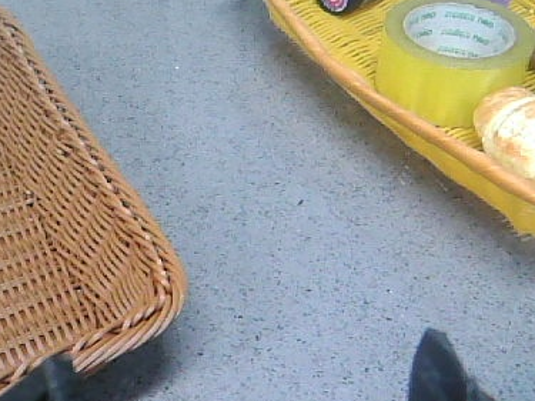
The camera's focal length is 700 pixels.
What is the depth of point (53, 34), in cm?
60.9
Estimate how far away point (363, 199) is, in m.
0.468
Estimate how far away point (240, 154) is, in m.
0.500
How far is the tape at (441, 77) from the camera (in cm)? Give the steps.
True size ≈ 10.3 cm
Opposite edges: (383, 37), (521, 81)
Size in pixels = √((521 - 383)² + (81 - 37)²) = 145 px
Distance = focal length × true size / size in pixels = 700 × 10.3 / 145 = 49.7 cm
